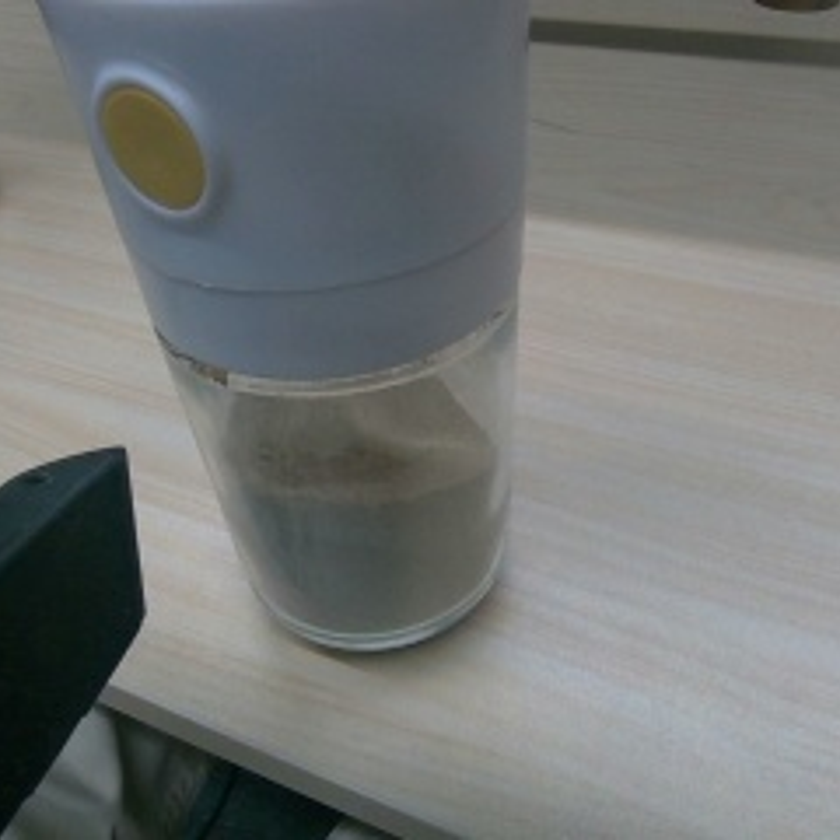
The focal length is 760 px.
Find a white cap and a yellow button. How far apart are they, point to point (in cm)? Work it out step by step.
White cap: at (306, 124), depth ≈ 6.7 cm
Yellow button: at (148, 131), depth ≈ 6.9 cm
Gap in the image plane ≈ 1.5 cm
Depth gap = 6.9 - 6.7 = 0.2 cm
Total distance = √(gap in the image plane² + depth gap²) = √(1.5² + 0.2²) = 1.5 cm
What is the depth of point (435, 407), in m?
0.098
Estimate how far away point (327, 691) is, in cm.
13.5
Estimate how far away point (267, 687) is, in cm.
13.6
